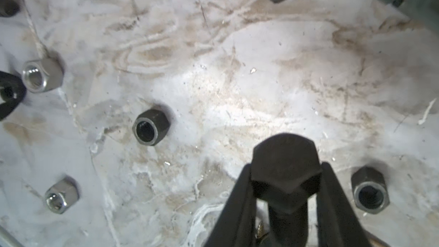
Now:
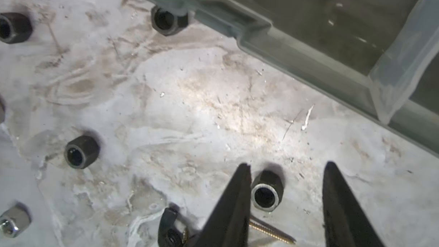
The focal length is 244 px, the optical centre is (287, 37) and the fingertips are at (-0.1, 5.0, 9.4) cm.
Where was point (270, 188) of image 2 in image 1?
[378, 188]
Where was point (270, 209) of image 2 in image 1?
[375, 211]
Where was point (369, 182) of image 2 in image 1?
out of view
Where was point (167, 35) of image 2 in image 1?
[274, 2]
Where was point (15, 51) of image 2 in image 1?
[84, 9]
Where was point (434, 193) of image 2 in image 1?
out of view
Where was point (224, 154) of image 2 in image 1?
[318, 144]
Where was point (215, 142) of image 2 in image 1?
[310, 129]
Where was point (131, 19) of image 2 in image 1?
out of view
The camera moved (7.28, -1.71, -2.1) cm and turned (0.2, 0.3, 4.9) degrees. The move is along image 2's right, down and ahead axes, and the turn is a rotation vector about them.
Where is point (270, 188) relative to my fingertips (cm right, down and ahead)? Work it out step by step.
Match in image 1: (378, 188)
Lens distortion: small
Corrected for the turn = (378, 188) rotated by (-0.2, -0.3, -4.9) degrees = (389, 181)
Shift in x = 389 - 270 = 119 px
Pixels from centre = 389 - 287 = 102 px
Depth = (focal length * move right - pixels from centre * move ahead) / shift = (244 * 7.28 - 102 * (-2.1)) / 119 = (1776.32 - (-214.2)) / 119 = 1990.52 / 119 = 16.7 cm
Right of the camera: about -1.2 cm
Down from the camera: about 9.7 cm
Offset = (right, down, depth) - fingertips = (-1.2, 9.7, 16.7) - (-0.1, 5.0, 9.4) = (-1.1, 4.7, 7.3) cm
Between the fingers? no
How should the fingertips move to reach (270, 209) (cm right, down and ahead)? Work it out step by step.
Match in image 1: (375, 211)
Lens distortion: small
Corrected for the turn = (375, 211) rotated by (-0.2, -0.3, -4.9) degrees = (388, 204)
Shift in x = 388 - 270 = 118 px
Pixels from centre = 388 - 287 = 101 px
Depth = (focal length * move right - pixels from centre * move ahead) / shift = (244 * 7.28 - 101 * (-2.1)) / 118 = (1776.32 - (-212.1)) / 118 = 1988.42 / 118 = 16.9 cm
Right of the camera: about -1.2 cm
Down from the camera: about 11.2 cm
Offset = (right, down, depth) - fingertips = (-1.2, 11.2, 16.9) - (-0.1, 5.0, 9.4) = (-1.1, 6.2, 7.5) cm
Between the fingers? no
